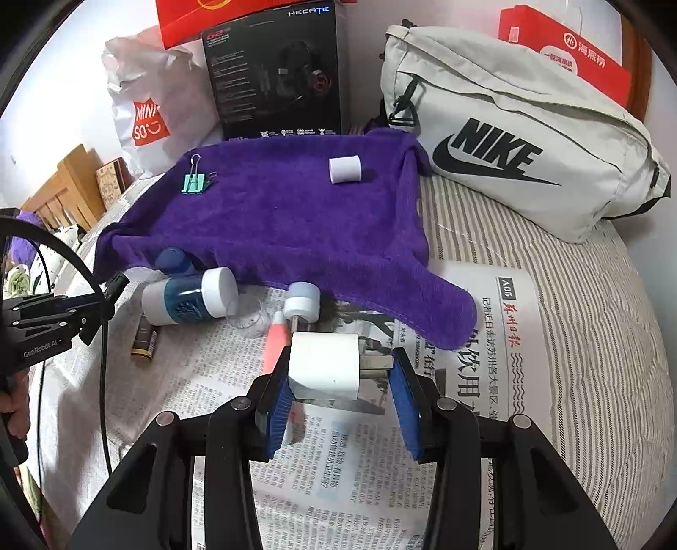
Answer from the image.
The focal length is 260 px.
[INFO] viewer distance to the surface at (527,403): 13 centimeters
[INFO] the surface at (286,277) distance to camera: 18 centimeters
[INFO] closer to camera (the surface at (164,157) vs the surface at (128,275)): the surface at (128,275)
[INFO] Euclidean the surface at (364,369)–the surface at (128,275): 28 centimeters
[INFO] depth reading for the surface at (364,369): 11 centimeters
